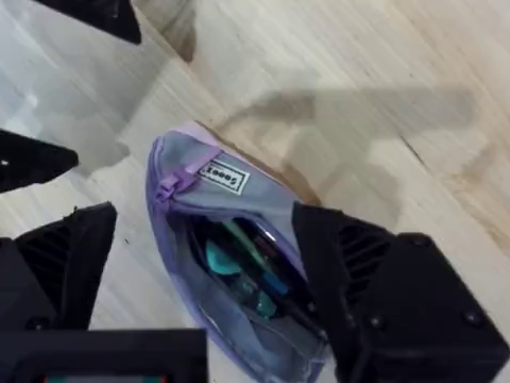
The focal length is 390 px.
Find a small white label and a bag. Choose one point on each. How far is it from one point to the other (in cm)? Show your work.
Small white label: pixel (219, 173), depth ≈ 29.0 cm
Bag: pixel (219, 203), depth ≈ 26.5 cm
Difference in the image plane ≈ 2.1 cm
Depth difference = 29.0 - 26.5 = 2.5 cm
Total distance = sqrt(difference in the image plane^2 + depth difference^2) = sqrt(2.1^2 + 2.5^2) = 3.3 cm
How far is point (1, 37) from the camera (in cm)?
36.7
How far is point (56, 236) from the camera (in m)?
0.151
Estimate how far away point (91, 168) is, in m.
0.371
